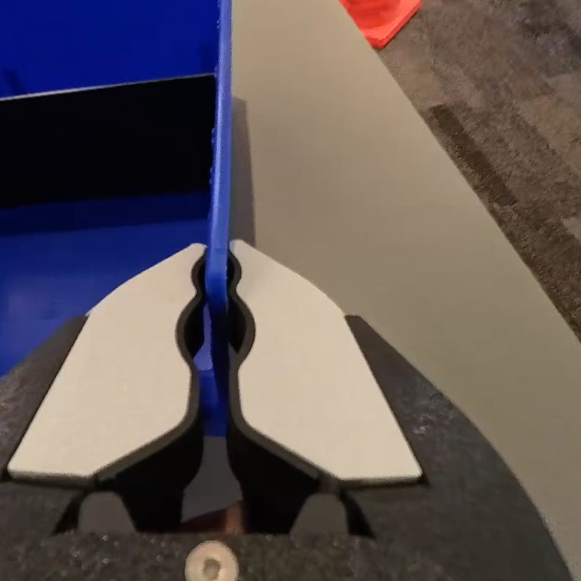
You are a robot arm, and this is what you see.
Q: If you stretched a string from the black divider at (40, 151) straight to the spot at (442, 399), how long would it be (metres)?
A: About 0.226 metres apart.
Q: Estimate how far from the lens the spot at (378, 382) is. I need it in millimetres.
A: 83 millimetres or so.
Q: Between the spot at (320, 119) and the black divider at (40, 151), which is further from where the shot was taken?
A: It would be the spot at (320, 119).
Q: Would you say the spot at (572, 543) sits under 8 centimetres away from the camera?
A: no
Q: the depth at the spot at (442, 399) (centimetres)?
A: 8.2 centimetres or so.
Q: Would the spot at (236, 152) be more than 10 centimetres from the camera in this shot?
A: yes
